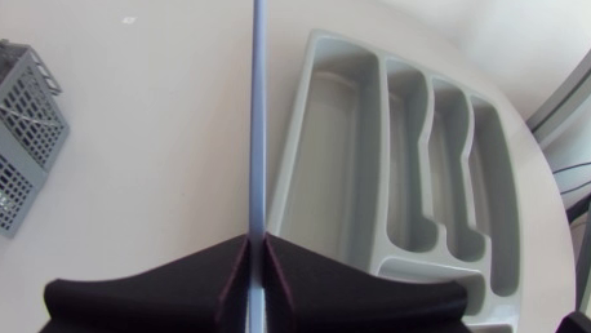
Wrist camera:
Check whether the spot at pixel (505,118) lies at a greater depth than the spot at pixel (172,111).
yes
Check whether the spot at pixel (361,0) lies at a greater depth than the spot at pixel (102,39).
yes
Check whether the spot at pixel (276,32) lies at a greater depth than the spot at pixel (238,178).
yes
So how far away from us is the spot at pixel (244,223) in this picture? I need it in millimetres.
about 250 millimetres
Measure the spot at pixel (244,223) to the spot at pixel (505,118), straight line. I need it in millimetres.
about 500 millimetres
